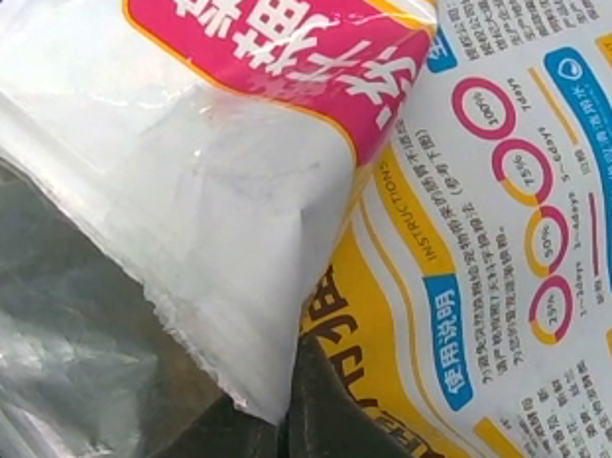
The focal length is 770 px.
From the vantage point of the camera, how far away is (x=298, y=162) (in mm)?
111

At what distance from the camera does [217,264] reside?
105 mm

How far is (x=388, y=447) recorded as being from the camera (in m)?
0.090

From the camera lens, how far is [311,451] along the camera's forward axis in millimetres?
87

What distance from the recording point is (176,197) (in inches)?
4.26

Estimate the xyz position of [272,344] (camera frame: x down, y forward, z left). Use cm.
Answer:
(1.6, 10.6, 0.5)

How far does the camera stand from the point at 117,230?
105mm

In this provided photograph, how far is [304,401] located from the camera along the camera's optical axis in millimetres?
106

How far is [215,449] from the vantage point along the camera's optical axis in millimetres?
88

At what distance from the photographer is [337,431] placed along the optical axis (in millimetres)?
94

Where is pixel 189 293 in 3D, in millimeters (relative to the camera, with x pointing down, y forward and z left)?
(9, 103, 16)
